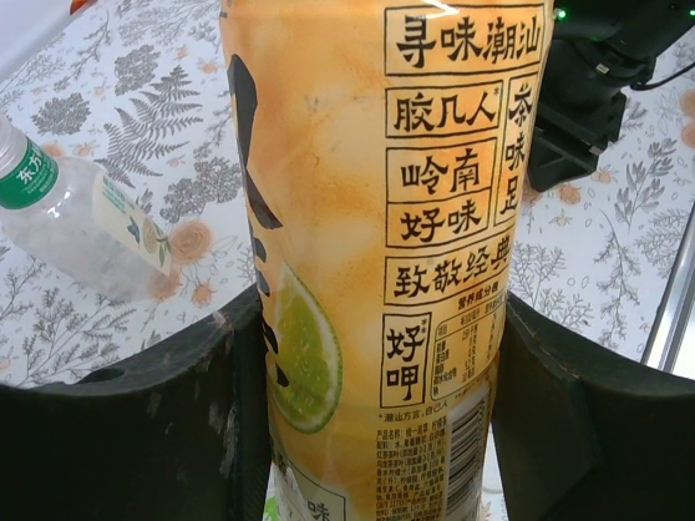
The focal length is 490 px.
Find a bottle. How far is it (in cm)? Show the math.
Pixel: (65, 215)
Opposite edges: (38, 258), (92, 163)
Span in pixels = √((92 − 38)² + (258 − 163)²) = 109 px
Physical span ≈ 7.3 cm
Depth = focal length × physical span ÷ span in pixels = 490 × 7.3 ÷ 109 = 32.8 cm
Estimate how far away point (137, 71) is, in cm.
54.1
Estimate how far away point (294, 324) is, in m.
0.09
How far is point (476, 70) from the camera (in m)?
0.07
